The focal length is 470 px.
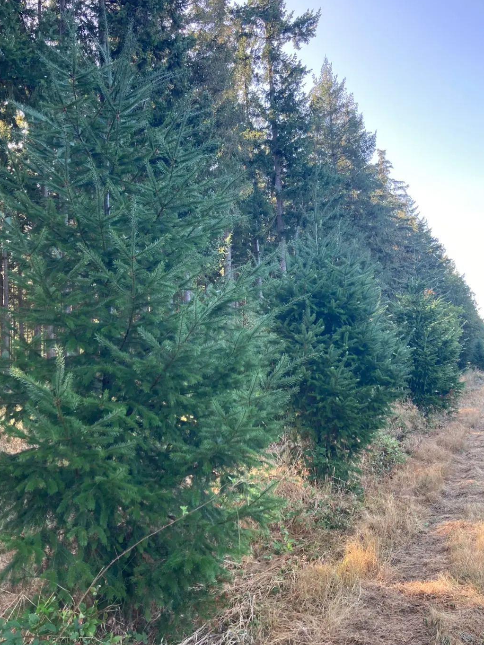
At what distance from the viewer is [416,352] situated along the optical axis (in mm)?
15588

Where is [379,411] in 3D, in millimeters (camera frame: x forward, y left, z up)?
(7838, -2219, -1432)

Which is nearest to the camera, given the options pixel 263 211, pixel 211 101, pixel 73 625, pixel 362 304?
pixel 73 625

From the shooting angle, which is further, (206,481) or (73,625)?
(206,481)

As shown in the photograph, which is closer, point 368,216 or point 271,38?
point 271,38

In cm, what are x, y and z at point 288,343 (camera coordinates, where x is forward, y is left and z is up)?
(771, -75, -34)

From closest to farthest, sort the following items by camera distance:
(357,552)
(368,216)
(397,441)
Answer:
(357,552) → (397,441) → (368,216)

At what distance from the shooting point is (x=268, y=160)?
20909mm

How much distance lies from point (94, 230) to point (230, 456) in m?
1.97

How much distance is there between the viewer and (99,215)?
10.8 ft

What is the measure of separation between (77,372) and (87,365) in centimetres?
9

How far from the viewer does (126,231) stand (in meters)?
3.75

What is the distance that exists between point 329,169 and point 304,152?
105 inches

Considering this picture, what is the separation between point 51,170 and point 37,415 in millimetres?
1998

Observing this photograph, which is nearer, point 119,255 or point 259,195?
point 119,255

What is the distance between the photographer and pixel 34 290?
3.31 m

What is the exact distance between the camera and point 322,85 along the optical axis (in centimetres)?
2974

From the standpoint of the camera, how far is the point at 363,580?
5122 mm

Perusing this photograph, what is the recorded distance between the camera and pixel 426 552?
19.6 ft

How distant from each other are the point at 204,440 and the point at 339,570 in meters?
2.97

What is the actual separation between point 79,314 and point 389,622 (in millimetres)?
3826

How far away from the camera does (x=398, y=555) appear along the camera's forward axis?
589 cm

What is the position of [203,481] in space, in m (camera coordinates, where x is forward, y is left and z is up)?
(3.75, 0.30, -1.24)
